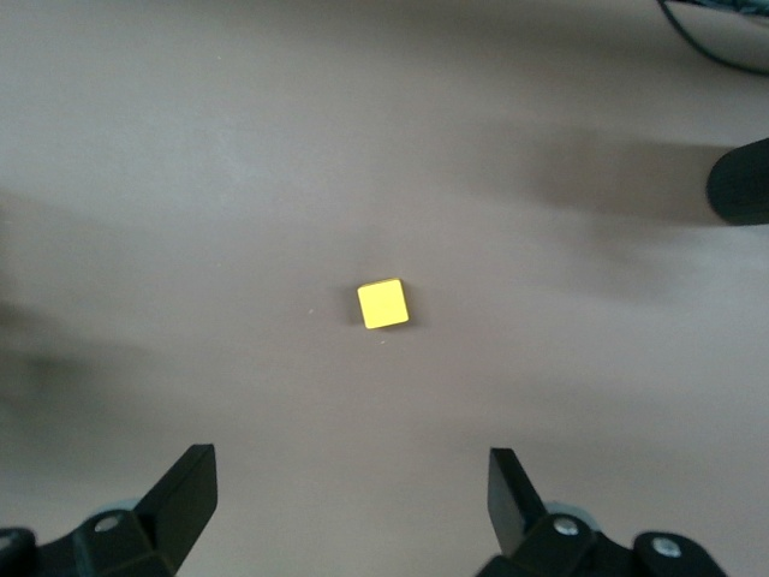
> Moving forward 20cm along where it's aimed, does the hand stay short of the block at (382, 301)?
Yep
